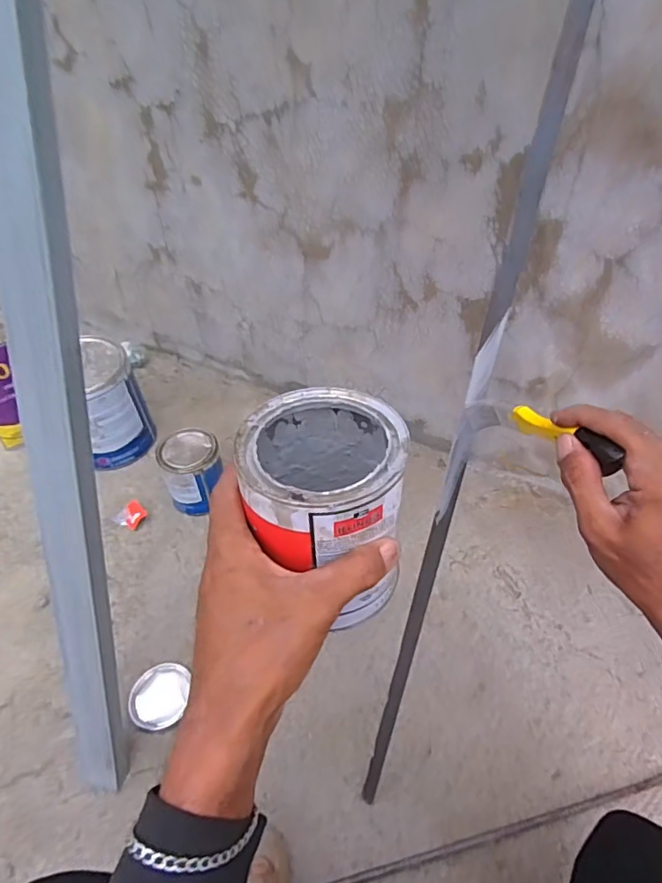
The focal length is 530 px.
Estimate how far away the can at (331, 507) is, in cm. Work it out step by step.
Endpoints: (333, 388), (333, 630)
Real span ~ 16.1 cm
Span in the image = 630 - 388 = 242 px
Depth = focal length * real span / span in the image = 530 * 16.1 / 242 = 35.3 cm
